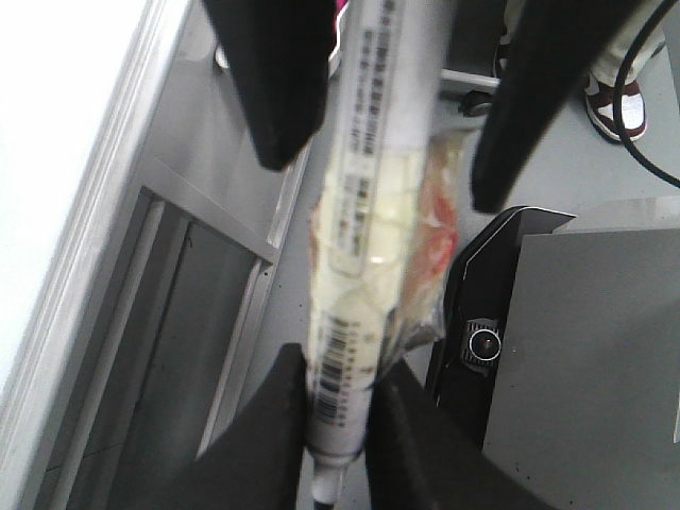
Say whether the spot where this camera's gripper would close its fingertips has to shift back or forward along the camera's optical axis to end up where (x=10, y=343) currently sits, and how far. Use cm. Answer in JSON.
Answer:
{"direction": "forward", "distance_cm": 9.9}

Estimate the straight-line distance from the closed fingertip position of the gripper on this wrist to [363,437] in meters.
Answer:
0.014

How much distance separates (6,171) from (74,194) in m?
0.027

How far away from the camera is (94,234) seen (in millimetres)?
233

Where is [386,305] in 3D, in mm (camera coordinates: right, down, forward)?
(8, 12, 91)

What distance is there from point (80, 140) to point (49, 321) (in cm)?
7.8

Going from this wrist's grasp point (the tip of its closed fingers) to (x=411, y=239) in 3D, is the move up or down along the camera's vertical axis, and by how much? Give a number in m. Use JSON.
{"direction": "up", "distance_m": 0.032}

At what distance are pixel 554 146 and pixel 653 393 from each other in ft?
2.290

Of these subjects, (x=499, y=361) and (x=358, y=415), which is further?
(x=499, y=361)

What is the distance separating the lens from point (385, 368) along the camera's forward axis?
3.85 inches

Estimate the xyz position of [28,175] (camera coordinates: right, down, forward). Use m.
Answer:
(-0.127, -0.024, 0.215)

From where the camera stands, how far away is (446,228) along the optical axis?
101mm

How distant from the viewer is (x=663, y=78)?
3.550ft

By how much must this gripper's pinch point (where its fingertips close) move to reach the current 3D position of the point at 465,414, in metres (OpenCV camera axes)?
(0.208, 0.267, 0.759)

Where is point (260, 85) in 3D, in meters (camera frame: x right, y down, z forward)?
(-0.012, -0.022, 0.078)

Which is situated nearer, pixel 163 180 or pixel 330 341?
pixel 330 341

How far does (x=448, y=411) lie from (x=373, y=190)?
2.920ft

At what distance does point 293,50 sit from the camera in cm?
8.3

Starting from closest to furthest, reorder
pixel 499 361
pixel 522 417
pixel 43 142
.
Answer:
pixel 43 142 < pixel 522 417 < pixel 499 361

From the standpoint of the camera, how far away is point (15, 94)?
21.0 centimetres

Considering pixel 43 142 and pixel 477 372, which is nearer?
pixel 43 142

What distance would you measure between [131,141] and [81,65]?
3.7 centimetres

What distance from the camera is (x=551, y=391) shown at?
64.8 centimetres

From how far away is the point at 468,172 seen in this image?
6.07 inches

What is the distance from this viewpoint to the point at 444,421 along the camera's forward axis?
0.275 ft

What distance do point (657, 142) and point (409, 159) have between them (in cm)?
117.3

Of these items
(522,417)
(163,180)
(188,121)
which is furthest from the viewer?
(522,417)
